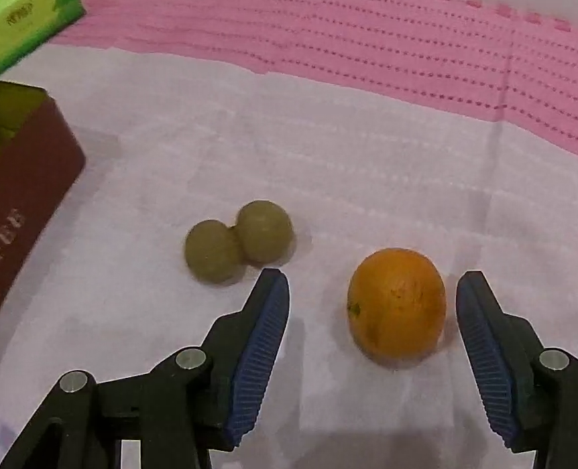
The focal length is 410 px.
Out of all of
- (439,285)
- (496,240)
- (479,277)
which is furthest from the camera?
(496,240)

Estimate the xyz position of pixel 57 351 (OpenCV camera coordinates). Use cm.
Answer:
(-10.8, 5.6, 16.4)

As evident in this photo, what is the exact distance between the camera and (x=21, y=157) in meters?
0.179

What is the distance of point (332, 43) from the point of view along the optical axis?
0.258 m

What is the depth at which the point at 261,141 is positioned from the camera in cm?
21.4

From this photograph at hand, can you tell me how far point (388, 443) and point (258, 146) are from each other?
0.503 feet

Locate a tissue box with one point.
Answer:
[24,17]

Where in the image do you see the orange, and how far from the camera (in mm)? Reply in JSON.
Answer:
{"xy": [397, 303], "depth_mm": 122}

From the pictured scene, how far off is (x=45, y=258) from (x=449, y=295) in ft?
0.641

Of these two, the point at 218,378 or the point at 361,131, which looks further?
the point at 361,131

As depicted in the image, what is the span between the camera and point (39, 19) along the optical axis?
1.041 feet

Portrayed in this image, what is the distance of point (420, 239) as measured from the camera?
0.169m

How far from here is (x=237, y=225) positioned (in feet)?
0.550

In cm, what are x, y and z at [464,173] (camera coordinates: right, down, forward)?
(8.2, -2.8, 18.1)

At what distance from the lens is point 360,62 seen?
0.243 m

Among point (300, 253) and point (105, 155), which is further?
point (105, 155)

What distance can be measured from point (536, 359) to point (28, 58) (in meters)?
0.447

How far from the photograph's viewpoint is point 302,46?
260 mm

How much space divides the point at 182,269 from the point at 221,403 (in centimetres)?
11.2
